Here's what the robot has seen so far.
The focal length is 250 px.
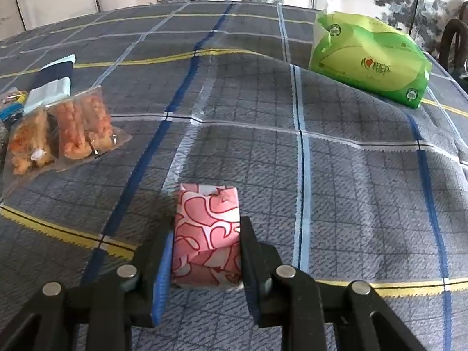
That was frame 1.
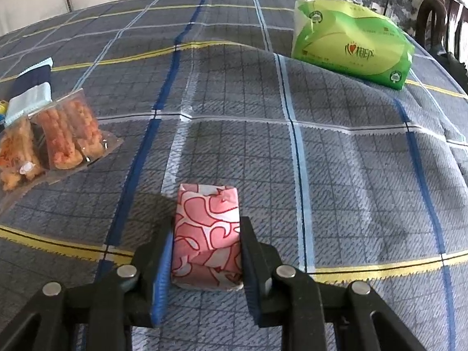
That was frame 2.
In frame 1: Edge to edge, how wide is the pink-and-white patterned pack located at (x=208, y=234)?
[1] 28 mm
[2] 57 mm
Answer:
1
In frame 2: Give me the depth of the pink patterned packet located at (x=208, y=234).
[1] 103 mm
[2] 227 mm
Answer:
1
